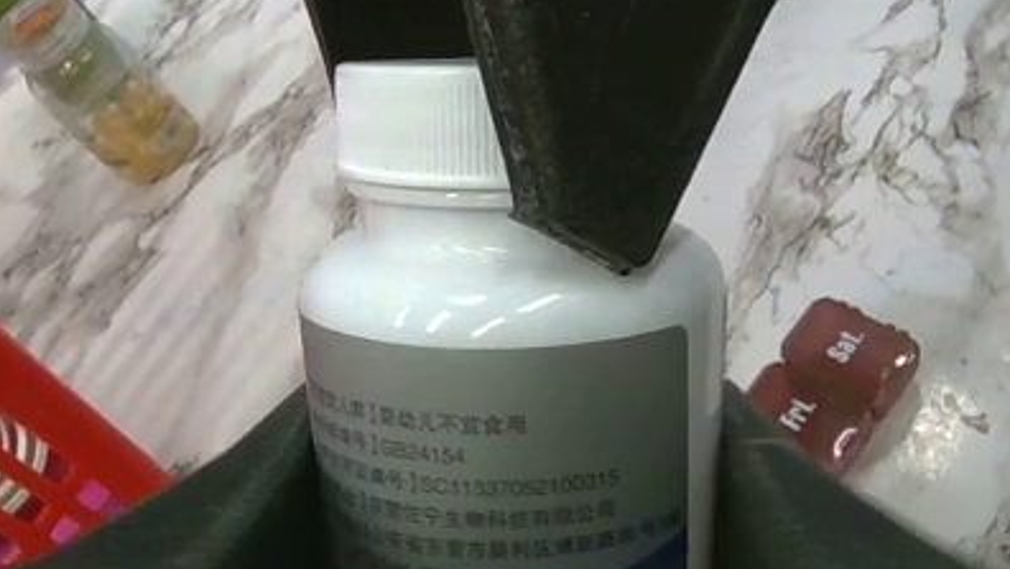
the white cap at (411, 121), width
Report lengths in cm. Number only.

1.2

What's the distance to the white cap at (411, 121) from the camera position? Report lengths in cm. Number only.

9.8

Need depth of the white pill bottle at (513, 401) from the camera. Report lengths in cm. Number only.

9.6

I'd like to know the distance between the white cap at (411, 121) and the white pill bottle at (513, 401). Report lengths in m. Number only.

0.029

